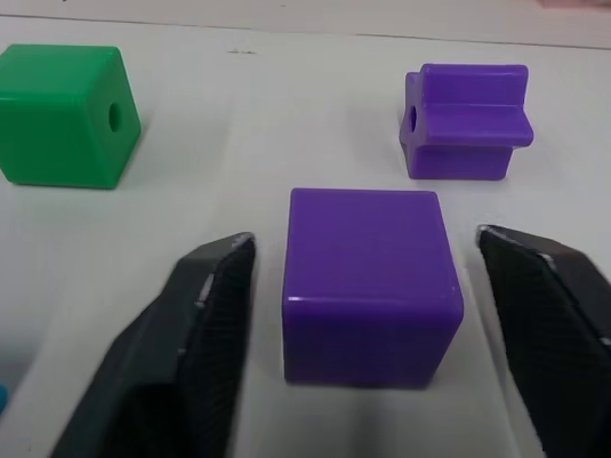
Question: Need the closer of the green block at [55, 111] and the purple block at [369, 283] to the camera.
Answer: The purple block.

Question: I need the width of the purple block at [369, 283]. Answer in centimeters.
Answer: 3.0 centimeters.

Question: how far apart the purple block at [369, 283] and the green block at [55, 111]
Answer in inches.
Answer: 3.5 inches.

